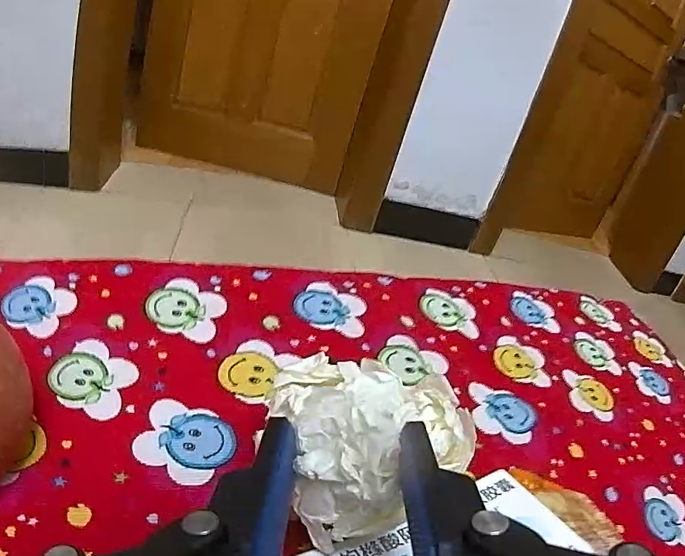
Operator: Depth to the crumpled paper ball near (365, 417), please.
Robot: 0.13 meters
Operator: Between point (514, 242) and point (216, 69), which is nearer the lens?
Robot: point (216, 69)
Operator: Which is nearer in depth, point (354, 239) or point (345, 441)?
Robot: point (345, 441)
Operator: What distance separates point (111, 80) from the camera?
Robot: 1.25 meters
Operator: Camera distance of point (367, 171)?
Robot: 1.42 meters
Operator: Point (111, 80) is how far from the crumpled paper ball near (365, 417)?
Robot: 1.48 meters
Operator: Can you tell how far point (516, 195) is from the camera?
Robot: 1.52 meters
